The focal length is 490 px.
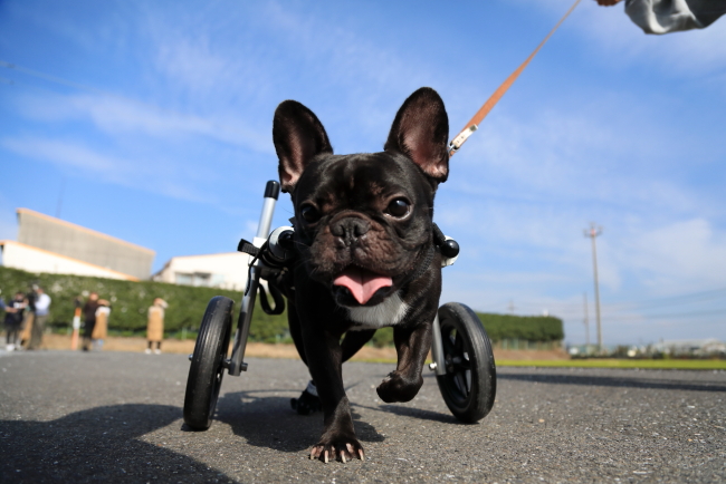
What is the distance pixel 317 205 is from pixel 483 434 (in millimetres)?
1780

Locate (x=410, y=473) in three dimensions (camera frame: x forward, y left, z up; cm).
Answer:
(212, -20, -100)

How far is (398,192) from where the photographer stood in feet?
8.14

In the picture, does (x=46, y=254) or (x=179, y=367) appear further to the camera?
(x=46, y=254)

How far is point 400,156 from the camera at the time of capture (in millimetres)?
2811

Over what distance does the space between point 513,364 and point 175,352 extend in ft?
46.5

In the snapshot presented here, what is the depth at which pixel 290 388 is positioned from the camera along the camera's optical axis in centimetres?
671

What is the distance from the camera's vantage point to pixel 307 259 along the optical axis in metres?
2.50

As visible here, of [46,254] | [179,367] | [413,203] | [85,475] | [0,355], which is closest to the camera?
[85,475]

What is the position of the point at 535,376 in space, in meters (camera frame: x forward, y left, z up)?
(9.34, -3.27, -2.55)

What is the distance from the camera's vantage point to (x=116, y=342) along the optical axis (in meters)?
22.8

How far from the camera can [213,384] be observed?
3.16 m

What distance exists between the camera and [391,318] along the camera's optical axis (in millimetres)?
2734

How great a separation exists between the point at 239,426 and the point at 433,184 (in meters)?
2.13

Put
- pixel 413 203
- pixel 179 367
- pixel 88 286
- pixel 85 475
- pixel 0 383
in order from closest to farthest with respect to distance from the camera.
pixel 85 475
pixel 413 203
pixel 0 383
pixel 179 367
pixel 88 286

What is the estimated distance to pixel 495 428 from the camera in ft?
10.7

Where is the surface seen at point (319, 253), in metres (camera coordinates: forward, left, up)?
(2.36, 0.21, -0.06)

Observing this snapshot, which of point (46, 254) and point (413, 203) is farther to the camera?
point (46, 254)

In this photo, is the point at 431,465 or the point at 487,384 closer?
the point at 431,465

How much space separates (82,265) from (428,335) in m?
42.2

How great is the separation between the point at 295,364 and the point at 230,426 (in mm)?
10790

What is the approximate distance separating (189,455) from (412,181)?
5.92 ft

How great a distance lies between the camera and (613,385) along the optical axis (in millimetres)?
6859
